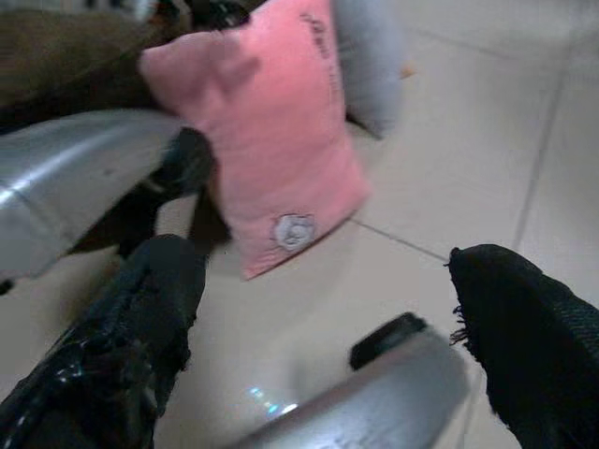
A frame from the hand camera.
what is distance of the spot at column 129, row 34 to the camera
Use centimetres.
41.1 centimeters
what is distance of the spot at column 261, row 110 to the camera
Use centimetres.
47.6 centimeters
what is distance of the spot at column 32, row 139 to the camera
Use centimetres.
31.2 centimeters
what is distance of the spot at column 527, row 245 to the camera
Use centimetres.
67.2 centimeters
